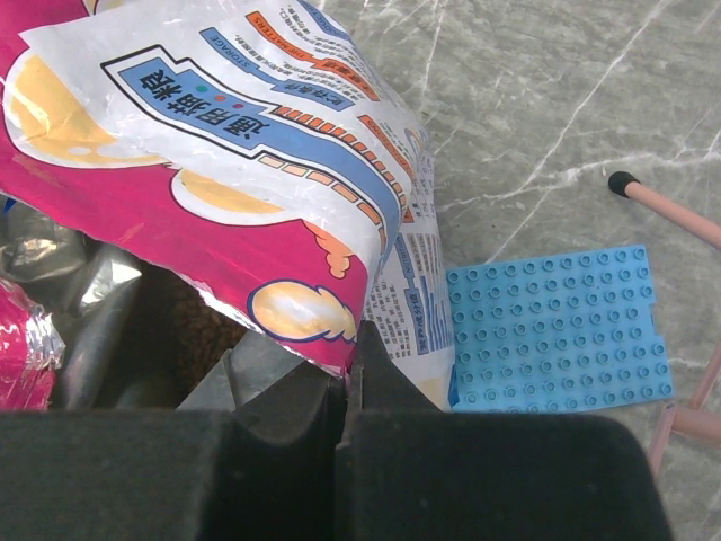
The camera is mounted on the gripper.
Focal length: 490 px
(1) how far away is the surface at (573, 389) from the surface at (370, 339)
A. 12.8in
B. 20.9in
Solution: A
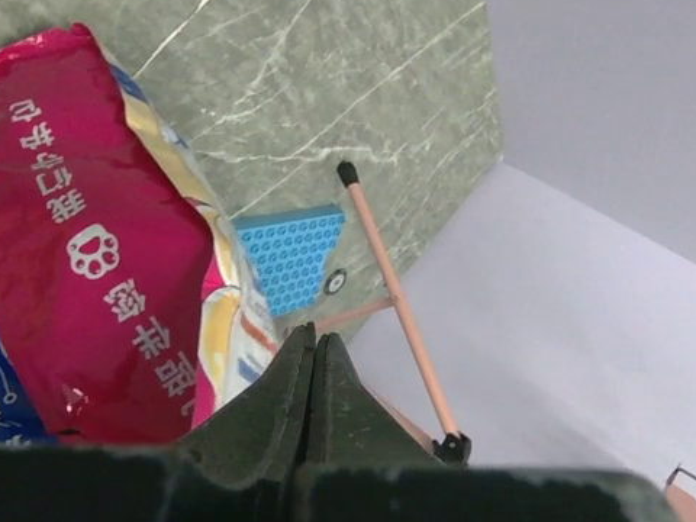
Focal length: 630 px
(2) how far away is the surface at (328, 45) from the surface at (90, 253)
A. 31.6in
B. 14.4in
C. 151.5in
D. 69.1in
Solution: B
